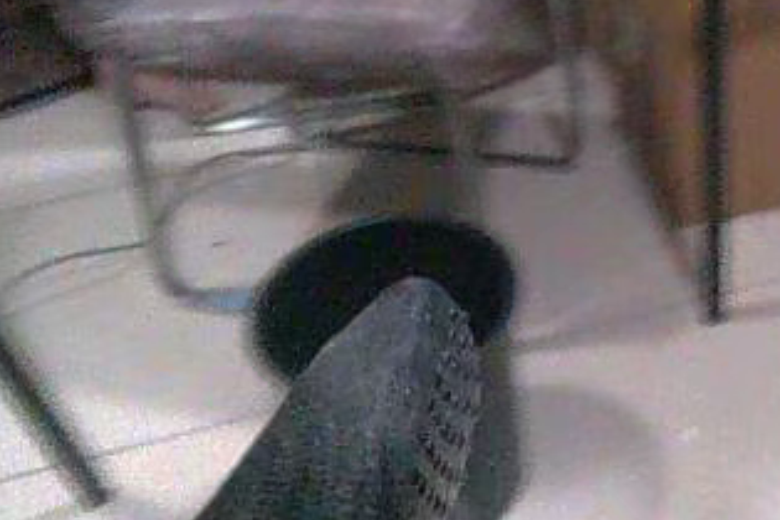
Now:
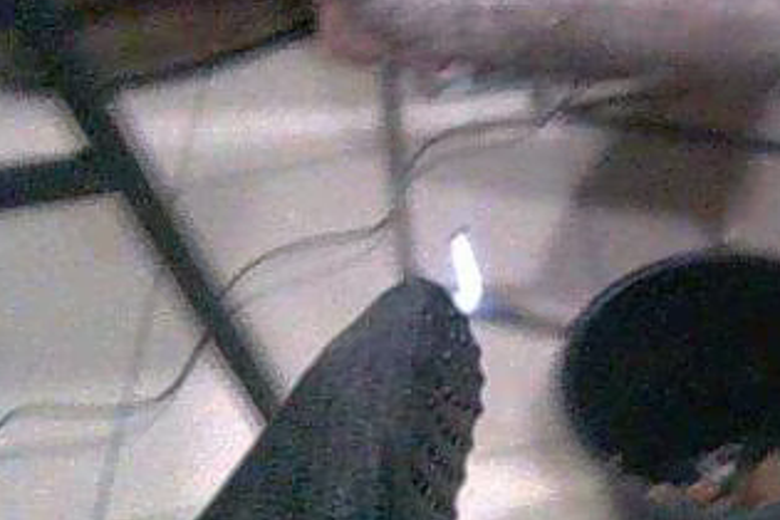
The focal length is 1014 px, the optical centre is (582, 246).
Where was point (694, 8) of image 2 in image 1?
[359, 17]
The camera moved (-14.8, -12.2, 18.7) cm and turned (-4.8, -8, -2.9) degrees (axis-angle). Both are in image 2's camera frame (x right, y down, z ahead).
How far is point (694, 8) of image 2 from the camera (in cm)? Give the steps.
Match in image 1: (359, 17)
Lens distortion: small
Corrected for the turn = (359, 17) rotated by (4.8, 8, 2.9) degrees = (515, -76)
Shift in x = 515 − 694 = -179 px
Pixels from centre = 515 − 582 = -67 px
Depth = (focal length × move right − pixels from centre × move ahead) / shift = (1014 × (-14.8) − (-67) × 18.7) / (-179) = (-15007.2 − (-1252.9)) / (-179) = -13754.3 / (-179) = 76.8 cm
